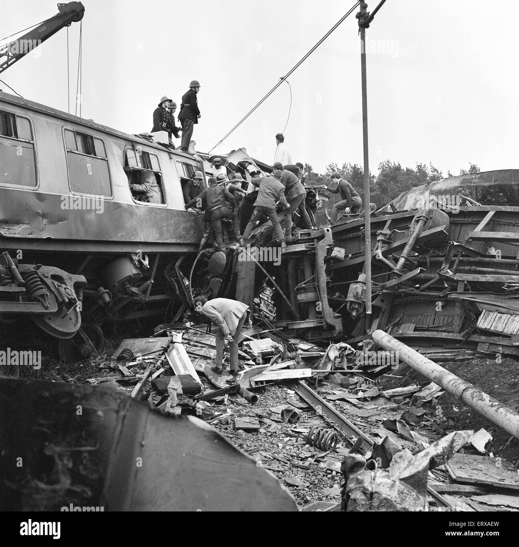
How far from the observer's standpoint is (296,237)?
38.7 ft

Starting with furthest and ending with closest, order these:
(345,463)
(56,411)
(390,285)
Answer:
(390,285)
(345,463)
(56,411)

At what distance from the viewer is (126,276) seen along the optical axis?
918cm

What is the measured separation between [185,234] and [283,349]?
10.1ft

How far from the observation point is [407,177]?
3872 centimetres

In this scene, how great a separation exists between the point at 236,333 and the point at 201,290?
3399 millimetres

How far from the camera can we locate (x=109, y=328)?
10609 millimetres

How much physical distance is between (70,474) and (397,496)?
1.84 m

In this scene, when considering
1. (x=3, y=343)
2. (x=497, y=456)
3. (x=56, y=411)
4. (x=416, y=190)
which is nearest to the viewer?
(x=56, y=411)

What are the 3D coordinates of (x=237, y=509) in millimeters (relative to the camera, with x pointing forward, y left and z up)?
(2227, 92, -979)

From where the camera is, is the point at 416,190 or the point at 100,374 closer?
the point at 100,374

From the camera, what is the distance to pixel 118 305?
9789 millimetres

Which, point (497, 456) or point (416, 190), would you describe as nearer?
point (497, 456)

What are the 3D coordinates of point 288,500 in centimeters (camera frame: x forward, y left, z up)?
(223, -12, -95)

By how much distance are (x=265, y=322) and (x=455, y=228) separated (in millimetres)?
4290

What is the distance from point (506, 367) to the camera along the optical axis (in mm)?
7855

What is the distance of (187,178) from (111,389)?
9561 millimetres

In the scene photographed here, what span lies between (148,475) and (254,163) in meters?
12.6

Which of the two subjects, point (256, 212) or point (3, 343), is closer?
point (3, 343)

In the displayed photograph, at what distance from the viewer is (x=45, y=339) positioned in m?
8.83

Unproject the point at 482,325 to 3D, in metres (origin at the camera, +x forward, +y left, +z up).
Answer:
(8.57, -3.56, -0.83)

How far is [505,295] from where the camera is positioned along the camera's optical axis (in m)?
8.69

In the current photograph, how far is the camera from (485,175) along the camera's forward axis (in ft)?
44.6
